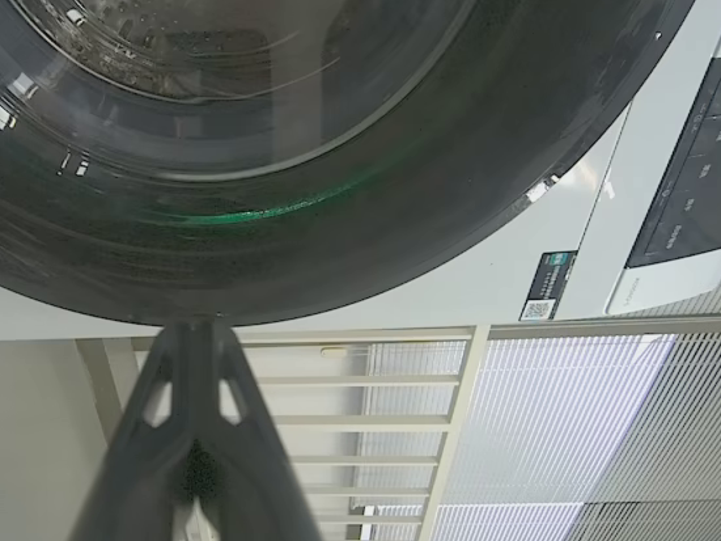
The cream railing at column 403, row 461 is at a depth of 5.7 feet.
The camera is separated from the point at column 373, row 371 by 5.2 feet.
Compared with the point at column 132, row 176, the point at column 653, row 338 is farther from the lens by 4.4 feet.
